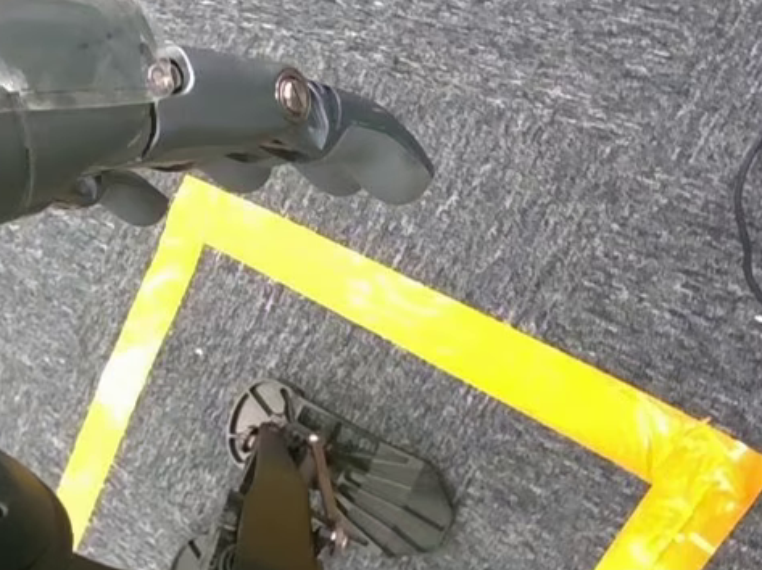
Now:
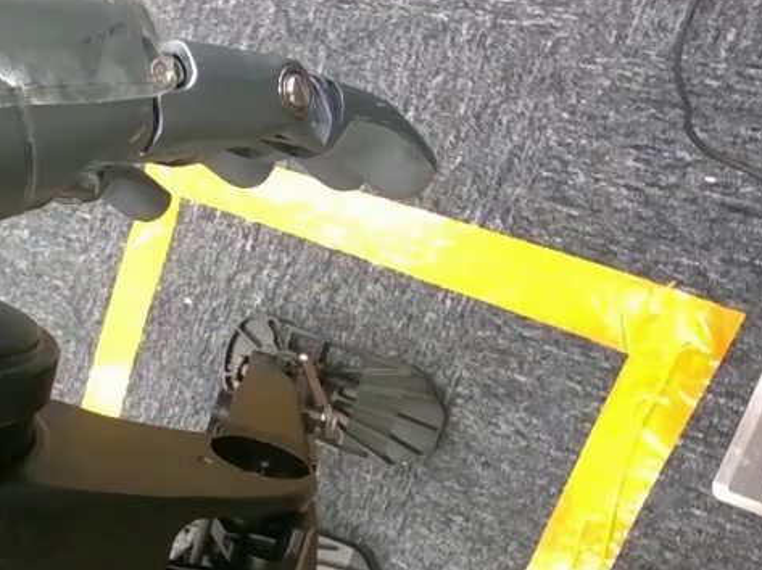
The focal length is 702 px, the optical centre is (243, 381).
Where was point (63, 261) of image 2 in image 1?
[74, 288]
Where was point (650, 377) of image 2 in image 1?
[671, 512]
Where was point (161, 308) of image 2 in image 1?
[171, 354]
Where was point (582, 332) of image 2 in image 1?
[605, 453]
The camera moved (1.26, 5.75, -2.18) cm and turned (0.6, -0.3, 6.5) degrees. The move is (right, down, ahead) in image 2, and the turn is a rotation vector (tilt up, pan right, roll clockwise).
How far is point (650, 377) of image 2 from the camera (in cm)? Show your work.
Match in image 1: (671, 512)
Lens distortion: small
Without the rotation = (671, 512) rotated by (-0.6, 0.3, -6.5) degrees = (689, 470)
Disparity in y = 470 - 377 = 93 px
Pixels from centre = 470 - 381 = 89 px
Depth = (focal length · move down - pixels from centre · move ahead) / disparity = (702 · 5.75 - 89 · (-2.18)) / 93 = (4036.5 - (-194.02)) / 93 = 4230.52 / 93 = 45.5 cm
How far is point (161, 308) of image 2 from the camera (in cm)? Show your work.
Match in image 1: (171, 354)
Lens distortion: small
Without the rotation = (171, 354) rotated by (-0.6, 0.3, -6.5) degrees = (173, 369)
Disparity in y = 369 - 308 = 61 px
Pixels from centre = 369 - 381 = -12 px
Depth = (focal length · move down - pixels from centre · move ahead) / disparity = (702 · 5.75 - (-12) · (-2.18)) / 61 = (4036.5 - 26.16) / 61 = 4010.34 / 61 = 65.7 cm
